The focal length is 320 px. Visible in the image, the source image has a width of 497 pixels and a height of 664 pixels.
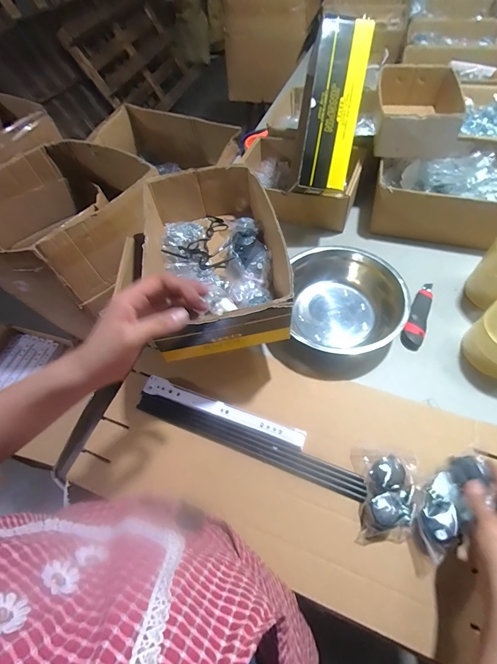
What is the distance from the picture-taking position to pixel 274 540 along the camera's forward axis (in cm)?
48.0

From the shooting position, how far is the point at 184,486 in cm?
53.5

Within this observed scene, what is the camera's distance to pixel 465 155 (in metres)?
0.750

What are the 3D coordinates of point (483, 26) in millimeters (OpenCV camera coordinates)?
(872, -1132, 1137)

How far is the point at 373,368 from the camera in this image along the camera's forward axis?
58.9 centimetres

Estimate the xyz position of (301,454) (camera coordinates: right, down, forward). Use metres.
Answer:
(0.087, 0.198, 0.515)

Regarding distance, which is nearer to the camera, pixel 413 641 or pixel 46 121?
pixel 413 641

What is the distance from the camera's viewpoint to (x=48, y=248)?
25.23 inches

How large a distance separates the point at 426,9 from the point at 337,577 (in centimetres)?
188.3

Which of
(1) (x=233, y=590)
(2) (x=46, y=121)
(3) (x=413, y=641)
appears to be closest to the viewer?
(1) (x=233, y=590)

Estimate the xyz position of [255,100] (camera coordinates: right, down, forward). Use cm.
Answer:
(3.9, -127.5, 171.1)

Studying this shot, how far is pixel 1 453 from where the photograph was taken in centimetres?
34.9

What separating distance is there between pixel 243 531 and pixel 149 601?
0.312 metres

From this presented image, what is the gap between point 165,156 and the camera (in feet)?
4.166

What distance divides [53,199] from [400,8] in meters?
1.492

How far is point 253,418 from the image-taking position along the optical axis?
537 millimetres

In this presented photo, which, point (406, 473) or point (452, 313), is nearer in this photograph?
point (406, 473)

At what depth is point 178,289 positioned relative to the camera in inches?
13.47

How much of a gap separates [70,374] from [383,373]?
0.504 metres

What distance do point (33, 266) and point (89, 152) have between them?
0.410 meters

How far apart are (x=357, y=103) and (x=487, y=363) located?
1.792 feet

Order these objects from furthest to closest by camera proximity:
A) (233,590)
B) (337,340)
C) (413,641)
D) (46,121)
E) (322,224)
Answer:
(46,121)
(322,224)
(337,340)
(413,641)
(233,590)

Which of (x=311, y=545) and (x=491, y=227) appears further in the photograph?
(x=491, y=227)
